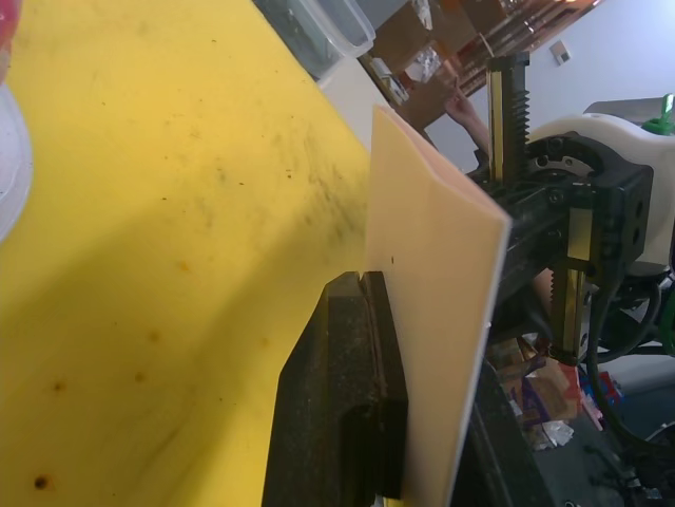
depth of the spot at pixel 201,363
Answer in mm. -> 154 mm or so.
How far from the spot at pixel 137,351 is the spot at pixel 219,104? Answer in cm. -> It's about 15.6 cm.
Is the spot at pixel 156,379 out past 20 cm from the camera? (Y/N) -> N.
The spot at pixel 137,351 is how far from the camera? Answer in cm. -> The camera is 13.7 cm from the spot at pixel 137,351.
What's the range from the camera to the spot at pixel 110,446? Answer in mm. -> That's 118 mm.
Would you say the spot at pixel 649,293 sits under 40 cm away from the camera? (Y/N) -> Y.
